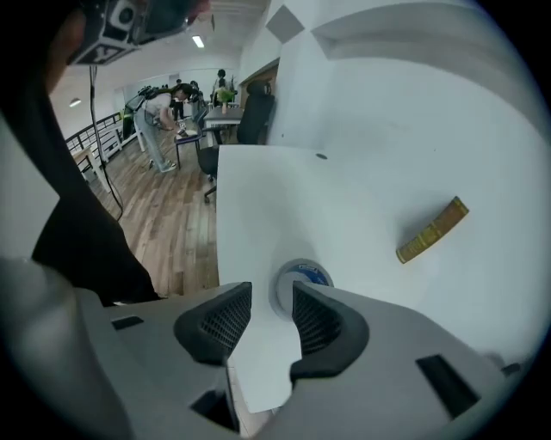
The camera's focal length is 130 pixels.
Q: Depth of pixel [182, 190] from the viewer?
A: 132.4cm.
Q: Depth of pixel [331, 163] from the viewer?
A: 60.4cm.
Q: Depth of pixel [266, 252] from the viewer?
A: 24.9cm.
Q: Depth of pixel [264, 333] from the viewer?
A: 15.8cm.
